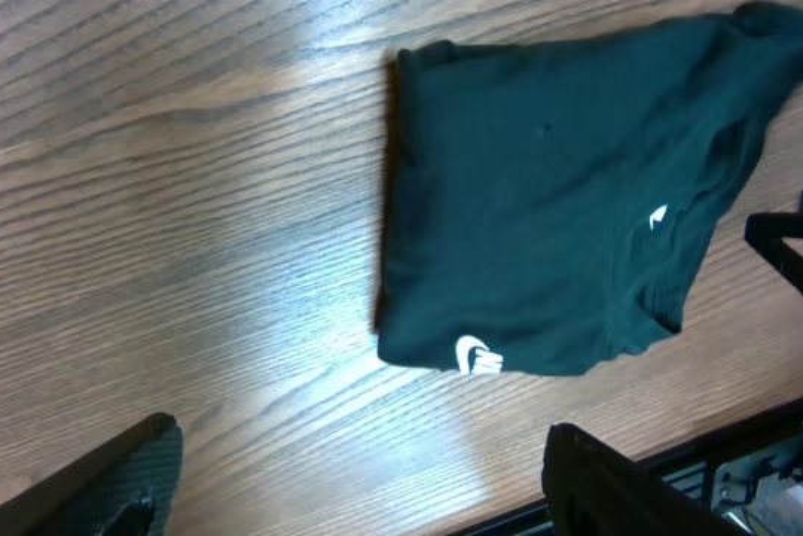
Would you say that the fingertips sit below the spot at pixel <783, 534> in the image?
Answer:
No.
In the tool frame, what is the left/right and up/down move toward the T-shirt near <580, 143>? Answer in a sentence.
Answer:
I'd say 10 centimetres right and 2 centimetres up.
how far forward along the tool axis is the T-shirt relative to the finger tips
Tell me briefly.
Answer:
Around 16 centimetres forward.
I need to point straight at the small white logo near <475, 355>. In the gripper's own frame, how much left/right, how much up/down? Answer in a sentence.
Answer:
Move 6 centimetres right and 9 centimetres down.
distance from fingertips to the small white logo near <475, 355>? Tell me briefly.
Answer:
Estimated at 19 centimetres.
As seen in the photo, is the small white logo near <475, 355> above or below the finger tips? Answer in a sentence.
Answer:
In the photo, the small white logo near <475, 355> is above the finger tips.
